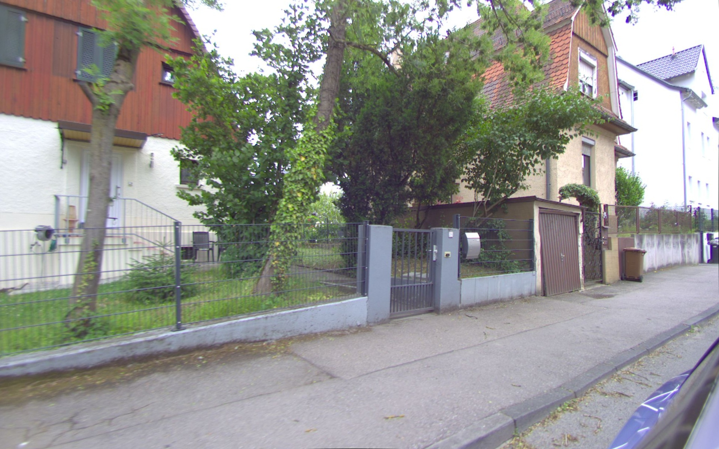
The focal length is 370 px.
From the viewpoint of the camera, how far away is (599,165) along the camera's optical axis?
519 inches

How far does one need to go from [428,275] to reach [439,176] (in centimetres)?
202

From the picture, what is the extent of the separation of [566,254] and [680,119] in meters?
17.4

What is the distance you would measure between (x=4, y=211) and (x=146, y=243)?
3.20 metres

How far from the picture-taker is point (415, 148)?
24.7 feet

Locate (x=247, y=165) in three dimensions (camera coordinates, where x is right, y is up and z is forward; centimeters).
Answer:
(-208, 103, 722)

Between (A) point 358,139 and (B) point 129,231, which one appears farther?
(B) point 129,231

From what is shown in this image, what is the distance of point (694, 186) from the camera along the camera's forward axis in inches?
815

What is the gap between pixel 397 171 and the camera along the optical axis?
804 cm

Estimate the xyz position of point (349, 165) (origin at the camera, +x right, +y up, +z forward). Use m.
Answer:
(-0.12, 1.30, 9.23)

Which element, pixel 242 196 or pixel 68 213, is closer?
pixel 242 196

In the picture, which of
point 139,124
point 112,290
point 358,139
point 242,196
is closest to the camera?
point 112,290

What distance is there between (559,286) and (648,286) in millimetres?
2829

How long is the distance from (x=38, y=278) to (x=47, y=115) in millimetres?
3891

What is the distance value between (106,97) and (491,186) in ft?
24.1

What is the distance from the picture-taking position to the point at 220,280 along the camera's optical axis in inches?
266

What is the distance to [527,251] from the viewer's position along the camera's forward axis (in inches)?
322

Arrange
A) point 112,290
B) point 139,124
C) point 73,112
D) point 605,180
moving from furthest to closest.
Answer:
point 605,180
point 139,124
point 73,112
point 112,290

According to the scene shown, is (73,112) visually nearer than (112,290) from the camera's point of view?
No

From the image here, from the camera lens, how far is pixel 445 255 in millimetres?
6259

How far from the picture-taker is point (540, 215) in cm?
821

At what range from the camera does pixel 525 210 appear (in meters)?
8.26

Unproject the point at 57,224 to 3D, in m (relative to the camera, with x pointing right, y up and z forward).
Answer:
(-7.02, -0.10, 8.77)
